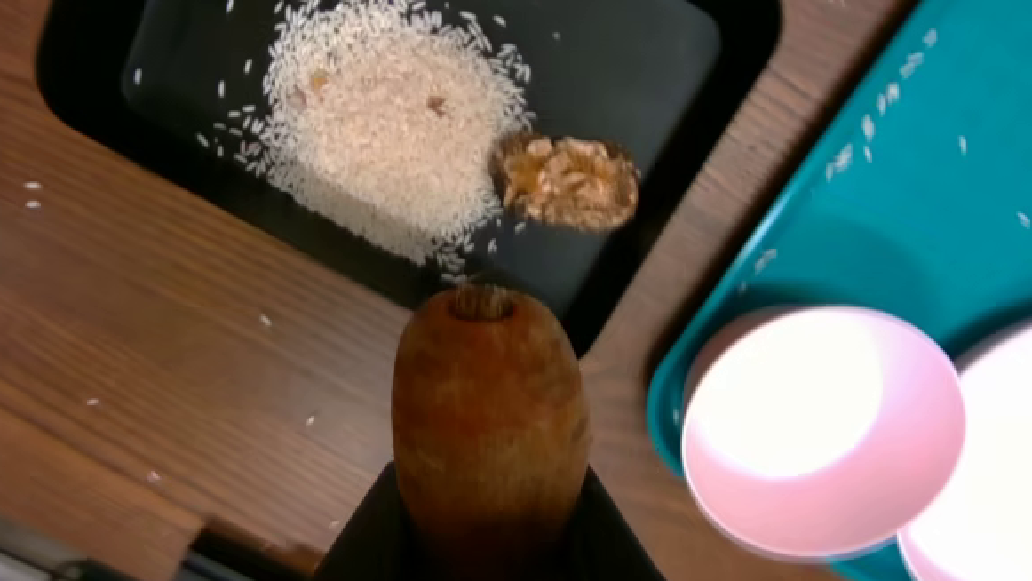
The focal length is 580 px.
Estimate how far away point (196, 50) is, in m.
0.274
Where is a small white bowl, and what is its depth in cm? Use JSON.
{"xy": [823, 434], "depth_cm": 28.4}
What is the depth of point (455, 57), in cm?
26.5
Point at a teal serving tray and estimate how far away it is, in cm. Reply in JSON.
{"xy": [904, 231], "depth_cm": 27.1}
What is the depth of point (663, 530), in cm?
32.1
